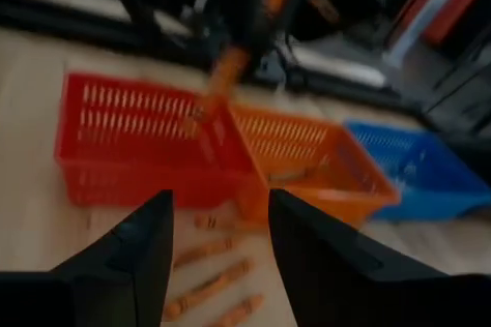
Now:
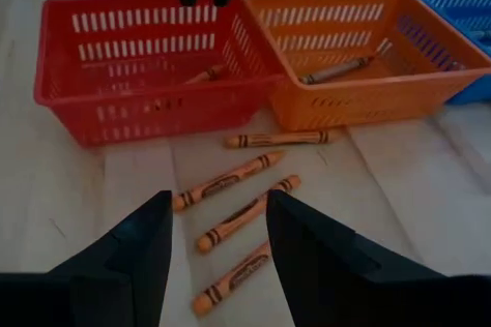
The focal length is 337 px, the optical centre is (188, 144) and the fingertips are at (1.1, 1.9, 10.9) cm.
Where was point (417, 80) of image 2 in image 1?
[346, 194]
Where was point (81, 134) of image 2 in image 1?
[77, 192]
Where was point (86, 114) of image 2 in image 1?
[90, 177]
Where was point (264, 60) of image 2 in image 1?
[237, 158]
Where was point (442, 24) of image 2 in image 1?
[364, 156]
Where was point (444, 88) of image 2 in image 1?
[365, 205]
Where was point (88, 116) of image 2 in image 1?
[91, 179]
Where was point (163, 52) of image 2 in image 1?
[151, 132]
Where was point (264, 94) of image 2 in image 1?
[233, 187]
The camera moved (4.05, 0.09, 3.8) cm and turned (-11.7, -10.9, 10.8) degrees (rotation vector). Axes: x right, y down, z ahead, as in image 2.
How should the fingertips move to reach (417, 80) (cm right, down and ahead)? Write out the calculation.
In image 1: (346, 194)
Lens distortion: small, but the point shifts too little to triangulate reliably
Depth ≈ 21.7 cm
Right of the camera ≈ 14.9 cm
Down from the camera ≈ -4.2 cm
Offset = (right, down, depth) - fingertips = (14.9, -4.2, 21.7) - (1.1, 1.9, 10.9) = (13.8, -6.1, 10.8) cm
Between the fingers? no
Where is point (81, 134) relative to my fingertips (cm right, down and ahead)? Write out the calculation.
In image 1: (77, 192)
Lens distortion: small
Corrected for the turn = (77, 192) rotated by (11.7, 10.9, -10.8) degrees = (149, 136)
Disparity in x = 149 - 81 = 68 px
Pixels from centre = 149 - 188 = -39 px
Depth = (focal length × move right - pixels from centre × move ahead) / disparity = (337 × 4.05 - (-39) × 3.8) / 68 = (1364.85 - (-148.2)) / 68 = 1513.05 / 68 = 22.3 cm
Right of the camera = (x - centre x) × depth / focal length = (81 - 188) × 22.3 / 337 = -7.1 cm
Down from the camera = (y - centre y) × depth / focal length = (134 - 144) × 22.3 / 337 = -0.7 cm
Offset = (right, down, depth) - fingertips = (-7.1, -0.7, 22.3) - (1.1, 1.9, 10.9) = (-8.2, -2.6, 11.4) cm
Between the fingers? no
